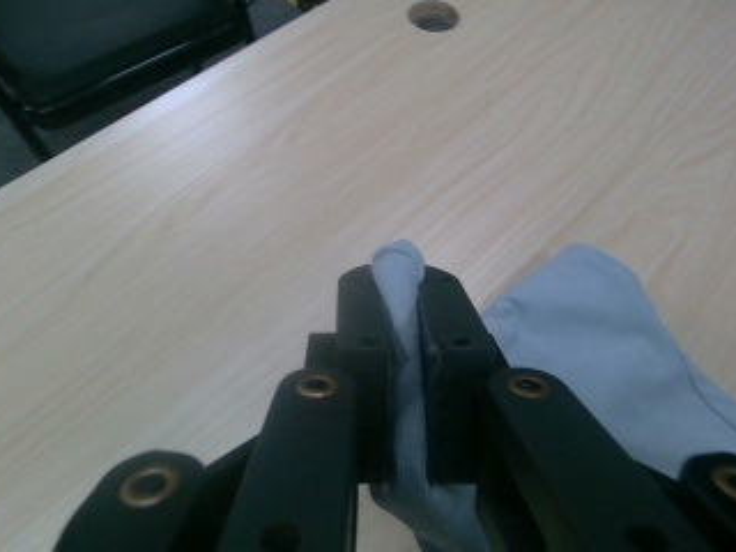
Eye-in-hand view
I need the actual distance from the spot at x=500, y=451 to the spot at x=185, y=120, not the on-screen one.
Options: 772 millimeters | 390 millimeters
390 millimeters
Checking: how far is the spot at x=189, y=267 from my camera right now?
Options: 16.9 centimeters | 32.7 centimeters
32.7 centimeters
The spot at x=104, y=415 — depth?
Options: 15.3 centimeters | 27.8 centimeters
27.8 centimeters
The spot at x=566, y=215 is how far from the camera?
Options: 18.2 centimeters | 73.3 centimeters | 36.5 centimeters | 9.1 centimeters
36.5 centimeters
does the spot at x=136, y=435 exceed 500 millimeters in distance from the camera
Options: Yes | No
No
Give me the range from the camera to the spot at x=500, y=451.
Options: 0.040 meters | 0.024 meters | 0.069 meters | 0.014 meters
0.069 meters
